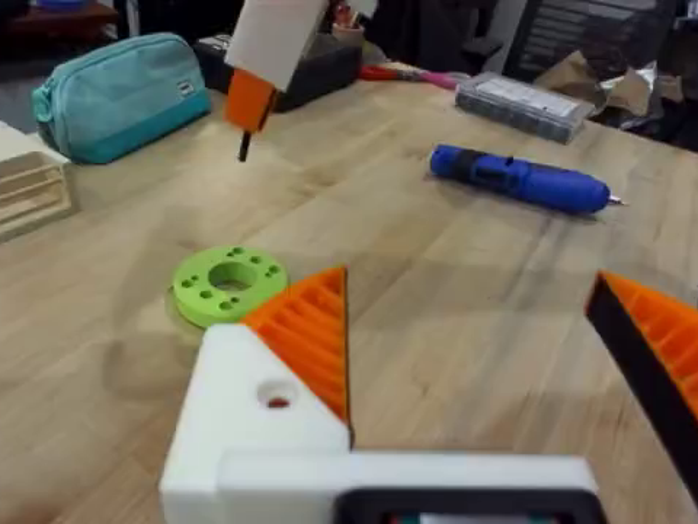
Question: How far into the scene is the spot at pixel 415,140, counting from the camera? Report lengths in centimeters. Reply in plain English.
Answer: The camera is 72.9 centimeters from the spot at pixel 415,140.

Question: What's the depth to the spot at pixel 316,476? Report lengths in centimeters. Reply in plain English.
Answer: Close to 11.7 centimeters.

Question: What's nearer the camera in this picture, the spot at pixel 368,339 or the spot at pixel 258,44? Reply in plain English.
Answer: The spot at pixel 258,44 is closest.

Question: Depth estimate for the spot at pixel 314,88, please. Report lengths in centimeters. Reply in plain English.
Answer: 78.8 centimeters or so.

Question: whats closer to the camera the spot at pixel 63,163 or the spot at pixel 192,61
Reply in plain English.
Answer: Looks like the spot at pixel 63,163.

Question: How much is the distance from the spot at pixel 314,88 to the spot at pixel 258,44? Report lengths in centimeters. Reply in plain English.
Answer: Roughly 56.1 centimeters in a straight line.

